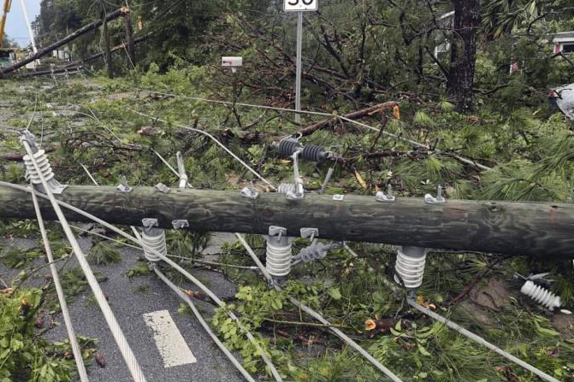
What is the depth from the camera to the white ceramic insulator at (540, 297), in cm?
291.2
